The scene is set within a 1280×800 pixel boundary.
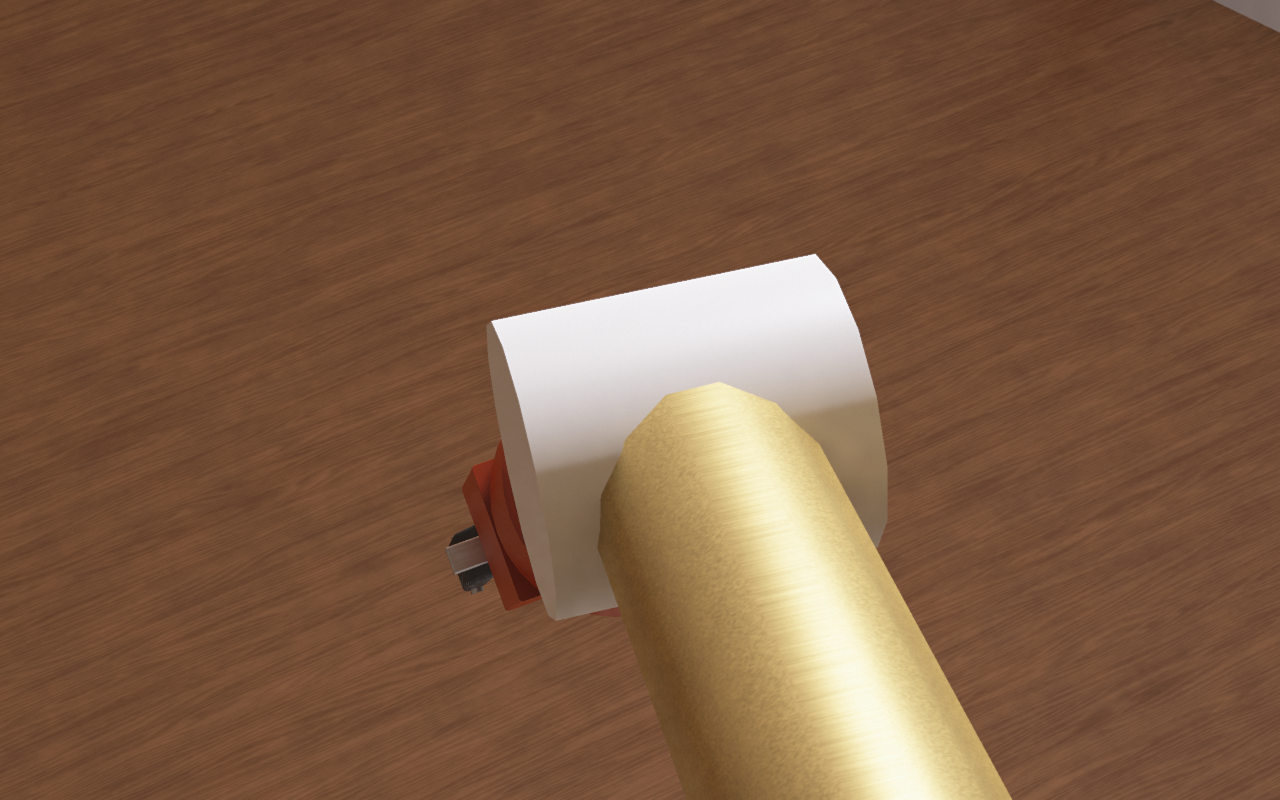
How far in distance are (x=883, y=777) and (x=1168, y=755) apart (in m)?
1.681

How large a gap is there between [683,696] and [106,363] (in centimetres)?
197.2

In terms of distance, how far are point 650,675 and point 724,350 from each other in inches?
3.18

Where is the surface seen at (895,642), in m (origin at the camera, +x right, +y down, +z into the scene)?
(0.046, 0.044, 0.391)

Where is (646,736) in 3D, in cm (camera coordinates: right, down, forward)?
(0.6, 30.9, 198.0)

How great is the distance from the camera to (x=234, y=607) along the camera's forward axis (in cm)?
208.1

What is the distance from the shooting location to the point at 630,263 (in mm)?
2360

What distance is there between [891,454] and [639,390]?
1.744m

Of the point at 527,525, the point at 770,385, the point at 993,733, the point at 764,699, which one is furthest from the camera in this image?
the point at 993,733

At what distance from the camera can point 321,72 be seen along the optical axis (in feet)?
8.428

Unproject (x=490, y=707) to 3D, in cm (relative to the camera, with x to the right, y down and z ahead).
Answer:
(-13.9, 28.5, 200.3)

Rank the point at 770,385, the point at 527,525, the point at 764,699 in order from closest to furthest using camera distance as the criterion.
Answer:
the point at 764,699 < the point at 770,385 < the point at 527,525

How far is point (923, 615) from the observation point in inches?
81.08

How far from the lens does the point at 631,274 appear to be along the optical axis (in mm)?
2350

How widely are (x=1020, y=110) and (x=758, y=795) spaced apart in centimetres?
221.7

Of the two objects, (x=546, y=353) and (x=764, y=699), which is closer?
(x=764, y=699)

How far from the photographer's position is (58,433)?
222.3cm

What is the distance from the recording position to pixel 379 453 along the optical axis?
2.198 m

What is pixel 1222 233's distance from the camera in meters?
2.372

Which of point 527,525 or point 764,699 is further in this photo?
point 527,525

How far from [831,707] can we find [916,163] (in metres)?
2.123

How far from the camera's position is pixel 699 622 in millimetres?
403
